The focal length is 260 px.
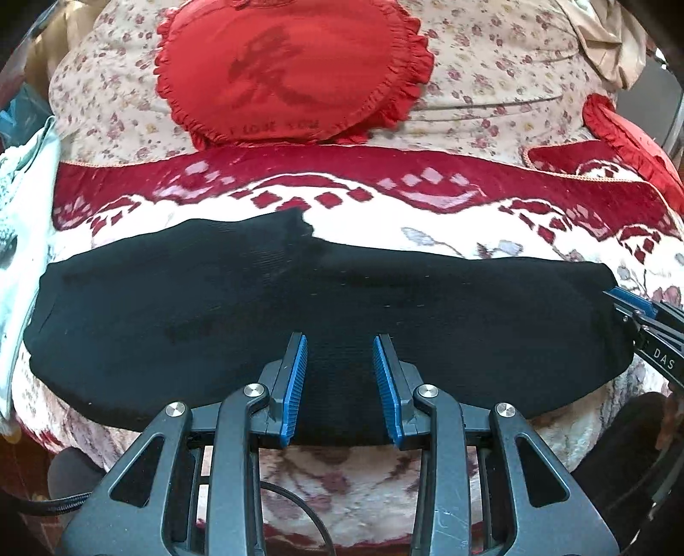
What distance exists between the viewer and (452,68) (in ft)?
1.106

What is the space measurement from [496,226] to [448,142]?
0.297m

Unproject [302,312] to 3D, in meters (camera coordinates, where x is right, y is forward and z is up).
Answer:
(-0.020, 0.145, -0.018)

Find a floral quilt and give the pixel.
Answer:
(491,64)

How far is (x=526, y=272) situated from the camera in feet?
0.549

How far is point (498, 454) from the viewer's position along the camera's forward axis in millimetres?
52

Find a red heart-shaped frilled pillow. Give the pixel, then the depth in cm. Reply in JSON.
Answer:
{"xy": [290, 72], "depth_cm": 26.4}

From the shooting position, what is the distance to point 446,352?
0.436 feet

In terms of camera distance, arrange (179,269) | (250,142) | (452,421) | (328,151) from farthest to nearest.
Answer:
1. (250,142)
2. (328,151)
3. (179,269)
4. (452,421)

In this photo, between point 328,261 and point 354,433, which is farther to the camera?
point 328,261

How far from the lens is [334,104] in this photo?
313mm

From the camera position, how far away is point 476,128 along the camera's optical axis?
39.5 cm

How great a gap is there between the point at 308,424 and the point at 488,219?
23.0 cm

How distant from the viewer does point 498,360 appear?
0.426 feet

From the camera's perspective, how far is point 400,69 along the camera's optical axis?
11.27 inches

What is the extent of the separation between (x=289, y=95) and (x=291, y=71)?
3.7 centimetres

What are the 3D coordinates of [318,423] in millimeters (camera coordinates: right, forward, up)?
(-10, 120, -72)

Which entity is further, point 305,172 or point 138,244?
point 305,172

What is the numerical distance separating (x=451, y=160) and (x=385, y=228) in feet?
0.540
